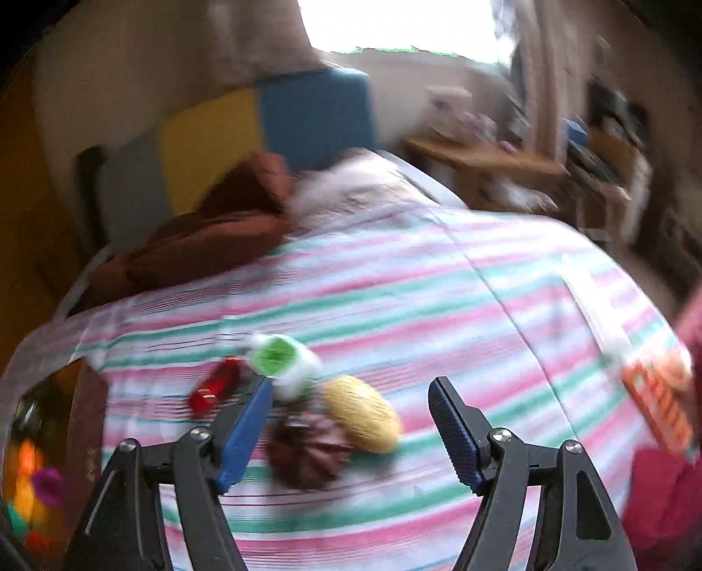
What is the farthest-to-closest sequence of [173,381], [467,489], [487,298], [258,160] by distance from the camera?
1. [258,160]
2. [487,298]
3. [173,381]
4. [467,489]

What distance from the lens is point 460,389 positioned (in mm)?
217

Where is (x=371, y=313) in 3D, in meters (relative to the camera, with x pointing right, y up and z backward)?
(0.025, -0.007, -0.296)

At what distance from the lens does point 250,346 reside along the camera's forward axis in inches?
9.26

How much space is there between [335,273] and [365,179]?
308mm

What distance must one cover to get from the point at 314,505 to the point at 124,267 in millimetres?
537

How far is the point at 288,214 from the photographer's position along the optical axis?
1.182 feet

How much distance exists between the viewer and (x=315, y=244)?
16.27 inches

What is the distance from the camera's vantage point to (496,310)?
10.83 inches

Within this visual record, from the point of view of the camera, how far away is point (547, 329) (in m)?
0.243

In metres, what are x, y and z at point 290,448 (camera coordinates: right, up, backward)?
(-0.040, -0.096, -0.164)

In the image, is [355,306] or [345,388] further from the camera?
[355,306]

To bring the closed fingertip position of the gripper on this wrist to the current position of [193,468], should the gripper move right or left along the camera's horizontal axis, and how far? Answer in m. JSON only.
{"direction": "left", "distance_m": 0.044}

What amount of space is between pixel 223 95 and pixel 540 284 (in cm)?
101.7

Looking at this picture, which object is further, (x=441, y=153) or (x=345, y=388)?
(x=441, y=153)

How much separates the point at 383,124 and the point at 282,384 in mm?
1196

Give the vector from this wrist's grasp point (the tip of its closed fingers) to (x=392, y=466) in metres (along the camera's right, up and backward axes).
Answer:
(0.032, -0.084, -0.048)

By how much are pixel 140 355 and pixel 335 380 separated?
0.279 metres

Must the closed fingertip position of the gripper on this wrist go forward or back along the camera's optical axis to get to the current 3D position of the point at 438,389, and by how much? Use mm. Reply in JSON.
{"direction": "back", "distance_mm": 25}

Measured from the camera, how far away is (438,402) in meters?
0.103

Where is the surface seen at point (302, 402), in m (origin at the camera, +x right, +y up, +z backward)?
(-0.041, -0.085, -0.227)

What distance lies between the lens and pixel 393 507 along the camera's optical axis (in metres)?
0.153

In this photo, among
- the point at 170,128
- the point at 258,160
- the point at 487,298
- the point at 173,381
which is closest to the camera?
the point at 173,381

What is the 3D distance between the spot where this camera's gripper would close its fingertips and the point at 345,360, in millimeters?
128

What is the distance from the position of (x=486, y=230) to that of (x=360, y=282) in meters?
0.244

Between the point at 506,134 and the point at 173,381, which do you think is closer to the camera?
the point at 173,381

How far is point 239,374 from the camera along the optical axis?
24.8cm
